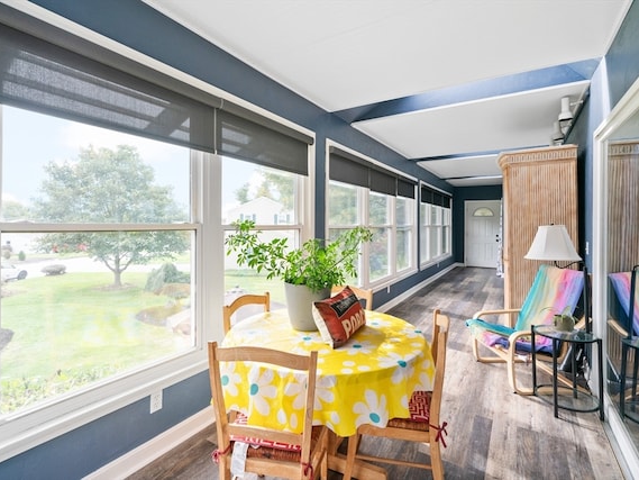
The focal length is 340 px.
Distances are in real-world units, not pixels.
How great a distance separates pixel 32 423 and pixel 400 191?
539 centimetres

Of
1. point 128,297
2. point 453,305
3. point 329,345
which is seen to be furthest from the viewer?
point 453,305

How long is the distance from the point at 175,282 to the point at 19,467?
108 cm

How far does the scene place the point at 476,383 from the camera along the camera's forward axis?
9.63ft

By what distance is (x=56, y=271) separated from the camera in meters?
1.62

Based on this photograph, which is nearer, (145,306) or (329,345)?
(329,345)

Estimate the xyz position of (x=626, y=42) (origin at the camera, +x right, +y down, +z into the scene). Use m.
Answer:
(1.75, -1.13, 1.99)

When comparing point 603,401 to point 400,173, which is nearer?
point 603,401

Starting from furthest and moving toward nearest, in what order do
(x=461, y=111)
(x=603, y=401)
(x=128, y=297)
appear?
1. (x=461, y=111)
2. (x=603, y=401)
3. (x=128, y=297)

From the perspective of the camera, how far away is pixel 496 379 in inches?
119

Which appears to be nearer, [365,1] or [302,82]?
[365,1]

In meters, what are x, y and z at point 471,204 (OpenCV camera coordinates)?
(4.66, -1.11, 10.65)

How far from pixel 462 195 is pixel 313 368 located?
10.8 meters

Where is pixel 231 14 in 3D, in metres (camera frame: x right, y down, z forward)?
(-0.51, -1.32, 2.01)

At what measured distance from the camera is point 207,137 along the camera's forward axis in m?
2.22

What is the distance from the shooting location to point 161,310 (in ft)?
6.95

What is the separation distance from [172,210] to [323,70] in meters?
1.61

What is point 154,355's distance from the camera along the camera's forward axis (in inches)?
82.2

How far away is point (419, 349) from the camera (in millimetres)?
1618

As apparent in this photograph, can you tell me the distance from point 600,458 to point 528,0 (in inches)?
103

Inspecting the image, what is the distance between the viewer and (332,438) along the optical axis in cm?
187

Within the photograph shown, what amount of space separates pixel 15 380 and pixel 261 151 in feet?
6.49

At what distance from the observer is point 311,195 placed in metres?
3.38
